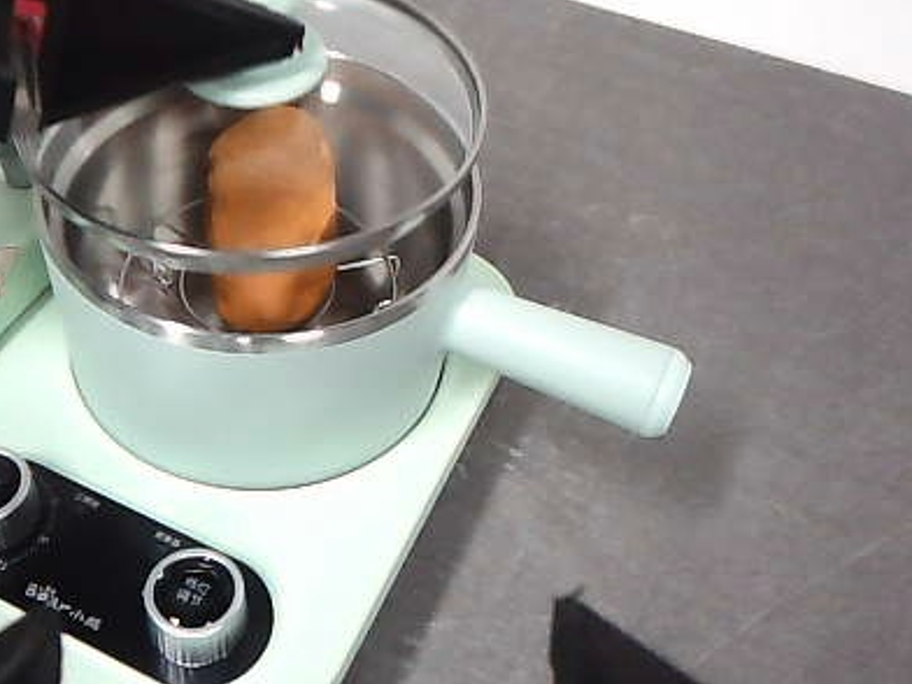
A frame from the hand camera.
Is the potato at <268, 215> located on the left relative to the gripper in this image?
yes

Tell me how much farther the gripper must advance to line up with the potato at <268, 215>. Use mm.
255 mm

Based on this wrist cam shot, is the small steamer at <252, 378> left of where the TCP is now?
yes

What is the remaining forward travel for the fingers to reach the small steamer at <252, 378> (mm)?
209 mm

